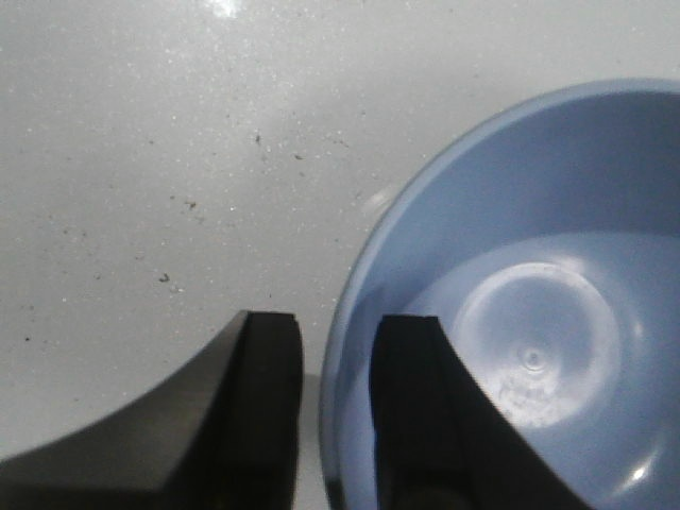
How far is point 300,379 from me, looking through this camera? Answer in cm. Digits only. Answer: 9
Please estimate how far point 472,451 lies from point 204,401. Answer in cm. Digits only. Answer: 4
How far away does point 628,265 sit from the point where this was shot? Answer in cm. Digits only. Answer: 16
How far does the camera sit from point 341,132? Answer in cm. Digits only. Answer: 16
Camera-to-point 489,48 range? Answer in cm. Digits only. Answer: 16
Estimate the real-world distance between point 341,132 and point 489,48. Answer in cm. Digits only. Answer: 5
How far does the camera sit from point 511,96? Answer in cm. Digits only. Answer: 16
